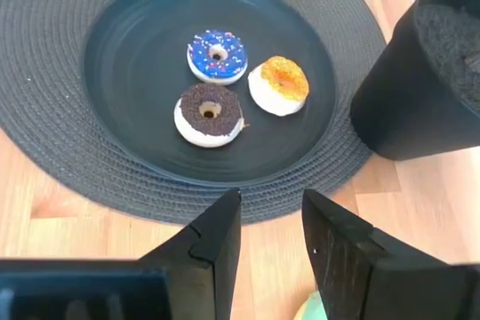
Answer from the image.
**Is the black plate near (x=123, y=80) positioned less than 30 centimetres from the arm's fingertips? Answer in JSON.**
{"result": true}

